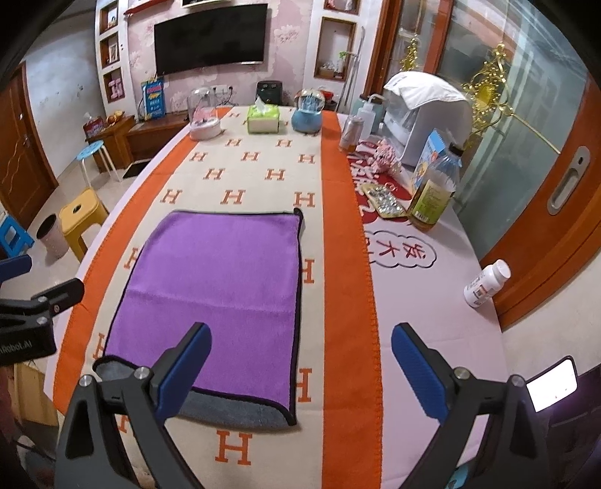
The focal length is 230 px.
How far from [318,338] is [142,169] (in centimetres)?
236.1

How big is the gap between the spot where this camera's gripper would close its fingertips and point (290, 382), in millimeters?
175

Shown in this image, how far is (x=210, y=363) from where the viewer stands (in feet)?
0.851

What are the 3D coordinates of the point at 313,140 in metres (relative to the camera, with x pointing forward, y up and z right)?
(0.642, 0.362, 0.035)

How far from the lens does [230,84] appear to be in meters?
1.630

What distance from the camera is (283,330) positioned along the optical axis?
0.978 feet

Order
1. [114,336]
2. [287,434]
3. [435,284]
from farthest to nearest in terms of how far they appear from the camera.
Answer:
[435,284] → [114,336] → [287,434]

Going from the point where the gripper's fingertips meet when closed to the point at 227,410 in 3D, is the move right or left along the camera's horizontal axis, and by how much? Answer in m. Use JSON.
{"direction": "left", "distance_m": 0.087}

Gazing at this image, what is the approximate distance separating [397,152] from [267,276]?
57.8cm

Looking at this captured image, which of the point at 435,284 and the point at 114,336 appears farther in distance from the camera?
the point at 435,284

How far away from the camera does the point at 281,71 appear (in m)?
1.556

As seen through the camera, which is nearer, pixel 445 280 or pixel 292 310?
pixel 292 310

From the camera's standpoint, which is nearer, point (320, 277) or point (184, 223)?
point (320, 277)

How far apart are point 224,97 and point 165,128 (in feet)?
2.115

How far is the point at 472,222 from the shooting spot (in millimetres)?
568

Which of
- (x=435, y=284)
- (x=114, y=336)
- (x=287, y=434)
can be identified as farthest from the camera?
(x=435, y=284)

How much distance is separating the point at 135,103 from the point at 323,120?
2325mm

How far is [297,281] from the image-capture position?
343 millimetres

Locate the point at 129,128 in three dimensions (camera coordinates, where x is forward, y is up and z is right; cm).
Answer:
(158.7, 135.1, -179.1)

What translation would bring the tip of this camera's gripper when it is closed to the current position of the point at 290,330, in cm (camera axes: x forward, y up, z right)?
(17.0, -5.9, -1.7)

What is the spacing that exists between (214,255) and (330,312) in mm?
204

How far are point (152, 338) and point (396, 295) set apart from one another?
38.3 centimetres

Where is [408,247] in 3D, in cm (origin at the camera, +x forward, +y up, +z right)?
(42.0, 2.2, 21.1)

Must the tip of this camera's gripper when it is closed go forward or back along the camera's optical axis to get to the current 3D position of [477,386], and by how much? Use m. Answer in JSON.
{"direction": "back", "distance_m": 0.073}

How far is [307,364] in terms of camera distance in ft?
0.909

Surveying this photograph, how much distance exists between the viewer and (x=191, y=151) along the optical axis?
562 millimetres

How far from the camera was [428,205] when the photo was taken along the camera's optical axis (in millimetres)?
405
